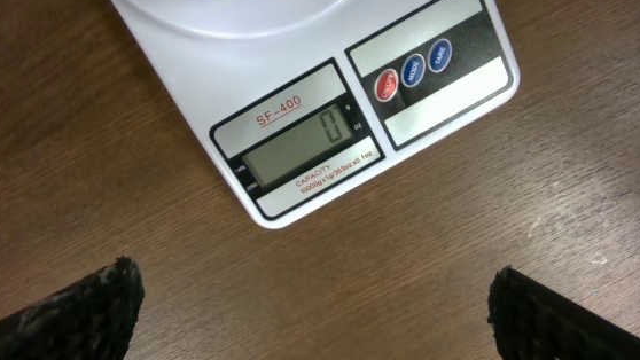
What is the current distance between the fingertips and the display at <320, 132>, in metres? 0.095m
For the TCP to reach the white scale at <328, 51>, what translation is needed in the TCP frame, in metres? 0.003m to the right, 0.040m up, 0.103m forward
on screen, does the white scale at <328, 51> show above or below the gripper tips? above
